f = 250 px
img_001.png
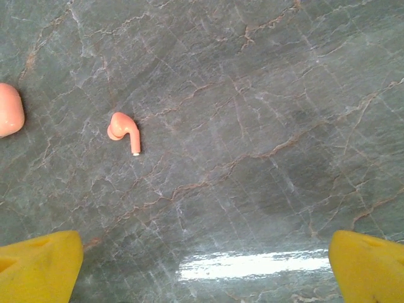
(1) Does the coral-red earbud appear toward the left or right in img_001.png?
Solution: Left.
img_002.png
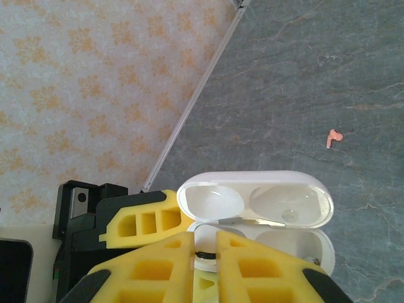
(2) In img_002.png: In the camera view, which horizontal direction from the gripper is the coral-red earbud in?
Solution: Right.
